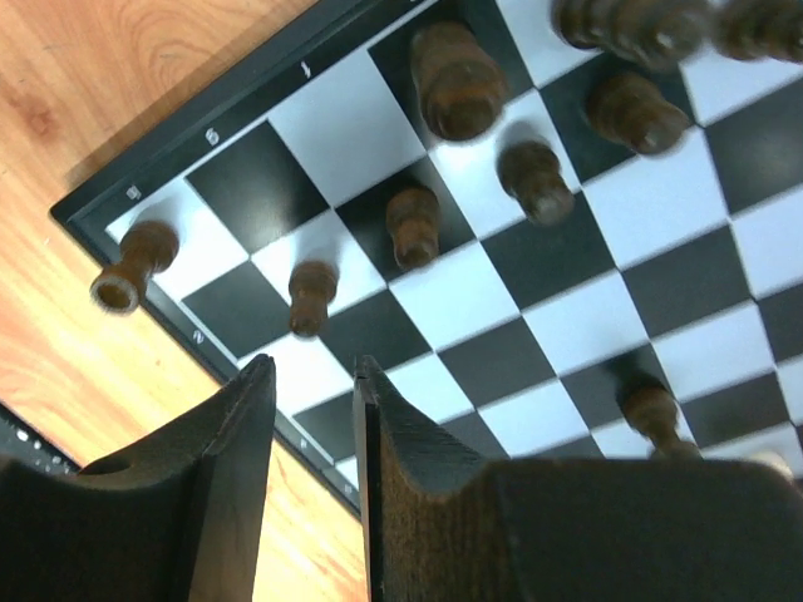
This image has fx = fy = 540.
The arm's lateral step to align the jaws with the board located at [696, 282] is 4.6 in to the right.
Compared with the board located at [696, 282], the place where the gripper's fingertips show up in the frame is lower.
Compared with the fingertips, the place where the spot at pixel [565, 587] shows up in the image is lower.
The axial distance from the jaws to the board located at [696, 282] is 1.2 in.
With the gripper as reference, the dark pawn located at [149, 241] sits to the left.
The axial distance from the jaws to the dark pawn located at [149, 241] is 1.4 in.
